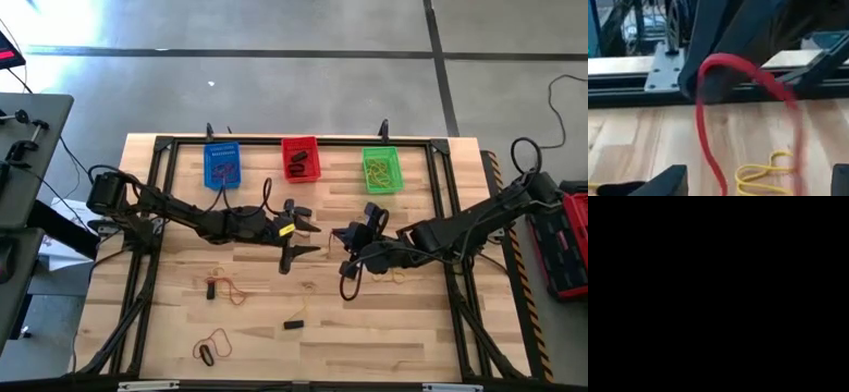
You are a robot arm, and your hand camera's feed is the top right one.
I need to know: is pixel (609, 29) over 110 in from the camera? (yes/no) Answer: No
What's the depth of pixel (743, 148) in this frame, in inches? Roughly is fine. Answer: 17 in from the camera.
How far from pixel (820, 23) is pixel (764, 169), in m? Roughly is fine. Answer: It's about 0.25 m.
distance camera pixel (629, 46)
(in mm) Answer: That's 2334 mm.
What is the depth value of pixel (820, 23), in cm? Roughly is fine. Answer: It's about 17 cm away.
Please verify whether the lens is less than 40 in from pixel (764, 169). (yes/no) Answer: Yes
